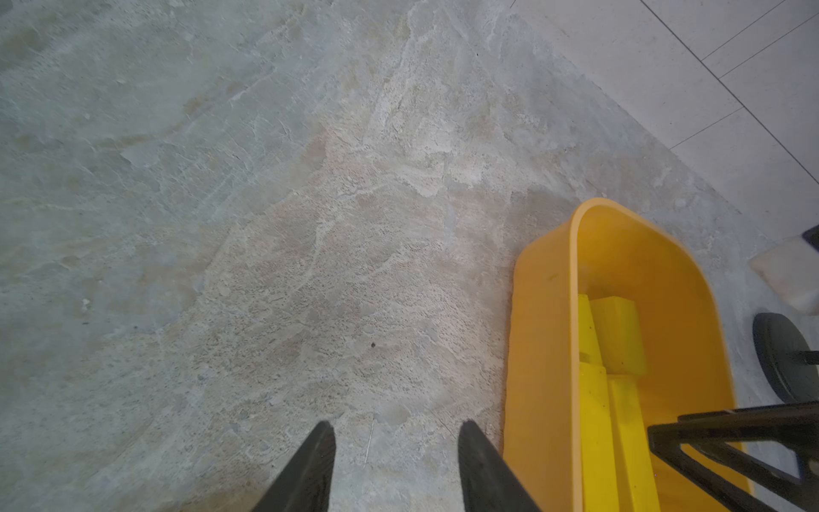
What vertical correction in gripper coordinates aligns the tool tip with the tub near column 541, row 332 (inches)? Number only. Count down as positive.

1.2

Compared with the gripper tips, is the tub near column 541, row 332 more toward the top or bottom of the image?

top

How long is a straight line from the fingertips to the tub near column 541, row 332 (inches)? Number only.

5.1

